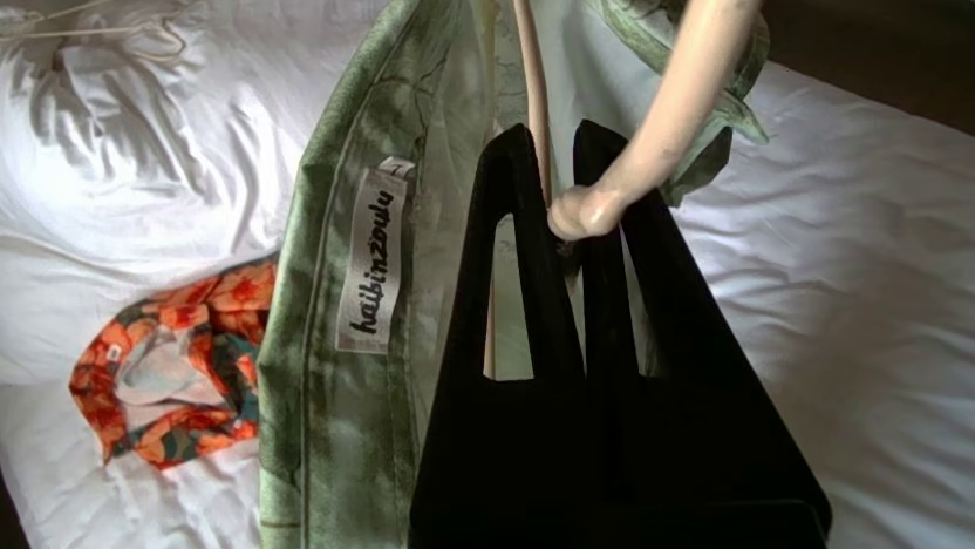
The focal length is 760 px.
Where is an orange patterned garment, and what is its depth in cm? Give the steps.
Position in the image: (163, 374)
Endpoints: (161, 293), (215, 451)
Span in pixels = √((215 − 161)² + (451 − 293)²) = 167 px
True span ≈ 22.8 cm
Depth = focal length × true span / span in pixels = 760 × 22.8 / 167 = 103.8 cm
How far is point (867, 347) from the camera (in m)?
0.78
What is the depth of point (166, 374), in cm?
105.1
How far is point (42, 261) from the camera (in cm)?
109.0
